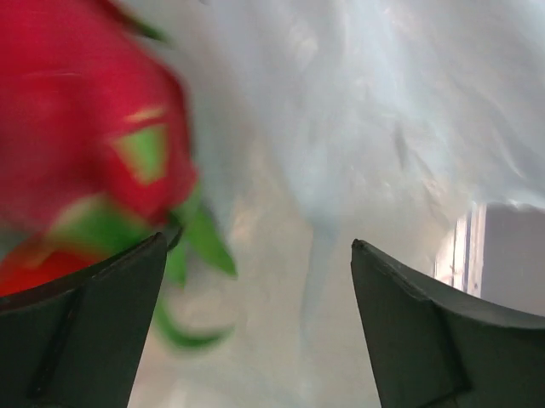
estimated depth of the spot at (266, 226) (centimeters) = 24.6
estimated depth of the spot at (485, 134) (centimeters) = 32.5
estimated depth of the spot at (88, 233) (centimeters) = 12.9
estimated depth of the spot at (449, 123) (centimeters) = 30.2
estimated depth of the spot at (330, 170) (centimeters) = 26.0
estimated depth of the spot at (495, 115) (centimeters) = 32.5
